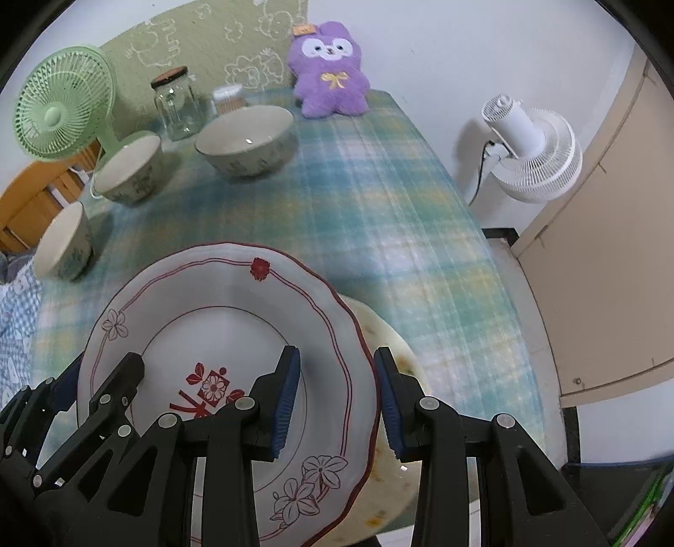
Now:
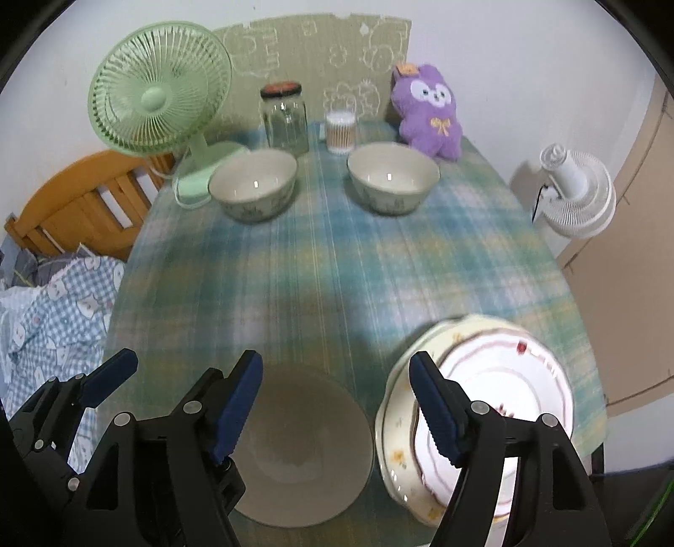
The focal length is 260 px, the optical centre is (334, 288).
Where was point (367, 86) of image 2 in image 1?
[267, 55]
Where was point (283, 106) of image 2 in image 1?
[171, 91]
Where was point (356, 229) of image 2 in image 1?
[209, 200]
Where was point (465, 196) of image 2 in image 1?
[352, 150]
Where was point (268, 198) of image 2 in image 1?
[127, 183]
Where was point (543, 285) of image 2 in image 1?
[443, 247]
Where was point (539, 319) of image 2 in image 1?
[426, 292]
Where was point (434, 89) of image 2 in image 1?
[329, 44]
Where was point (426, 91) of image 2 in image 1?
[318, 47]
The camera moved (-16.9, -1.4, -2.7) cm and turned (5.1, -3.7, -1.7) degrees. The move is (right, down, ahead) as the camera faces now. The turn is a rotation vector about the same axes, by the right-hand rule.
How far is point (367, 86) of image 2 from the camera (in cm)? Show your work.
Match in image 1: (267, 55)
Lens distortion: too large to triangulate
Depth by eye ≈ 43.3 cm
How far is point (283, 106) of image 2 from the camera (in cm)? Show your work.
Match in image 1: (171, 91)
Lens distortion: too large to triangulate
Depth by eye ≈ 34.7 cm
